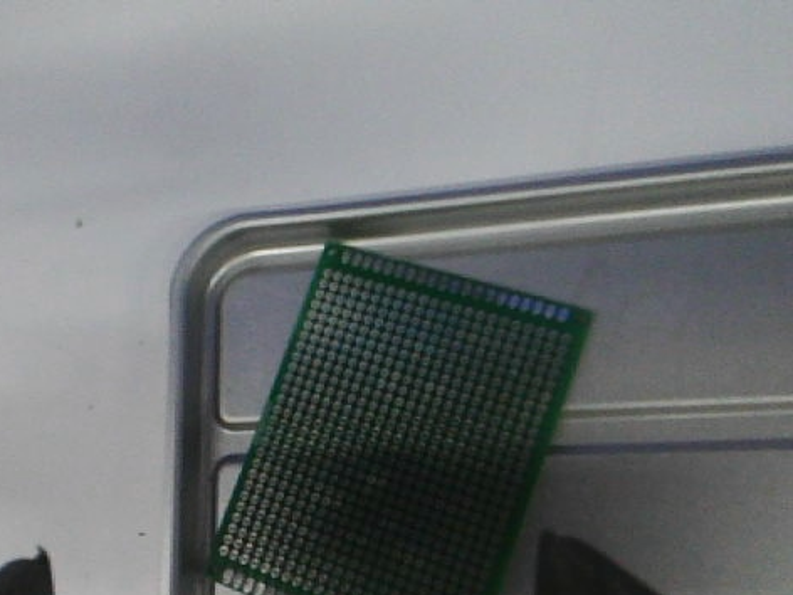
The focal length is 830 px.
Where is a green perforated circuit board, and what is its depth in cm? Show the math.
Position in the image: (372, 521)
Edge pixels: (264, 410), (526, 499)
Apparent size = sqrt((526 - 264)^2 + (499 - 410)^2) = 277 px
True size ≈ 6.0 cm
Distance = focal length * true size / apparent size = 830 * 6.0 / 277 = 18.0 cm
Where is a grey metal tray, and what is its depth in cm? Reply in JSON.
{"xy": [684, 463], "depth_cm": 16.5}
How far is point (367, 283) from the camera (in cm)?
18.8
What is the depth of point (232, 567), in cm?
18.3
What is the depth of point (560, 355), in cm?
17.3
